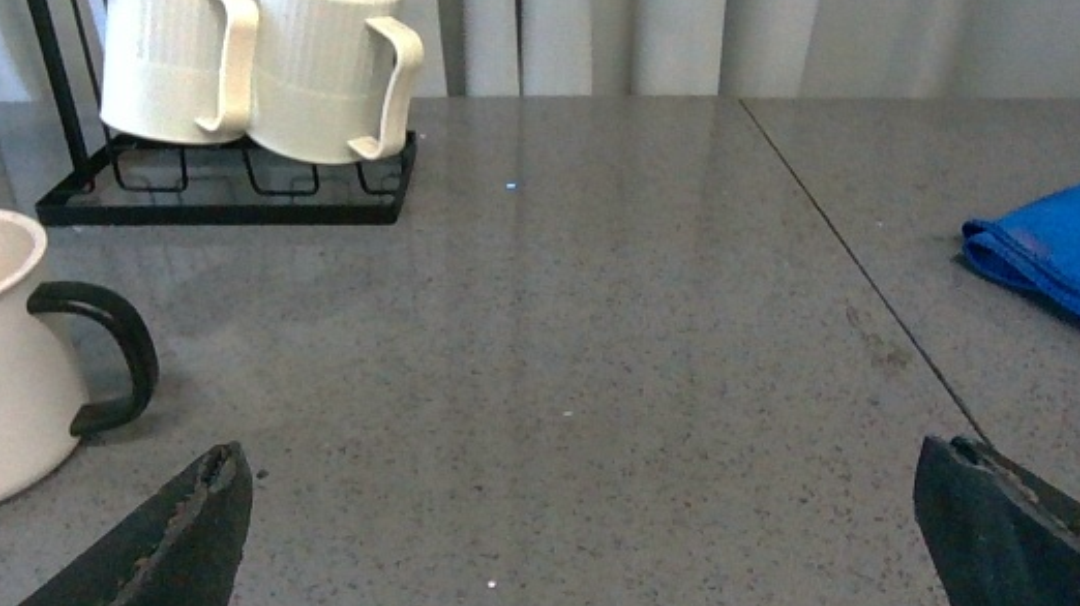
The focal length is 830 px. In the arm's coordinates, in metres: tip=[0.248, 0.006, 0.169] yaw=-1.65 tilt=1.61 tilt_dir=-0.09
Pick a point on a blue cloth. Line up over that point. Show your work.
Blue cloth: pixel (1076, 245)
Spot straight below the gripper: below the picture
Offset right in the picture ≈ 0.294 m
Offset up in the picture ≈ 0.304 m
Picture right, in the arm's axes = (cos(yaw), sin(yaw)) = (cos(-1.65), sin(-1.65)) = (-0.079, -0.997)
Picture up, in the arm's axes = (-sin(yaw), cos(yaw)) = (0.997, -0.079)
Move = offset right × picture right + offset up × picture up = 0.294 × (-0.079, -0.997) + 0.304 × (0.997, -0.079) = (0.280, -0.317) m
Goal = tip + move = (0.248, 0.006) + (0.280, -0.317) = (0.528, -0.311) m
Distance to move = √(0.280² + (-0.317)²) = 0.423 m
Lined up before moving (within 0.02 m)? 0.423 ≥ 0.02, so no
